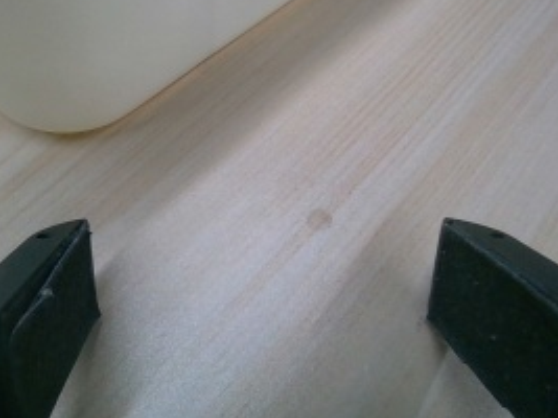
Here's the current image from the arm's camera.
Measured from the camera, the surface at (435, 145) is 0.134 meters away.
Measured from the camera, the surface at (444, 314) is 0.101 meters away.
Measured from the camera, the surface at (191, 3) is 0.114 meters away.
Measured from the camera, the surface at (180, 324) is 0.100 meters away.
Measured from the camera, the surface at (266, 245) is 0.112 meters away.
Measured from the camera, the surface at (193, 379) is 0.094 meters away.
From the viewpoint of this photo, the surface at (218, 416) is 0.091 meters away.
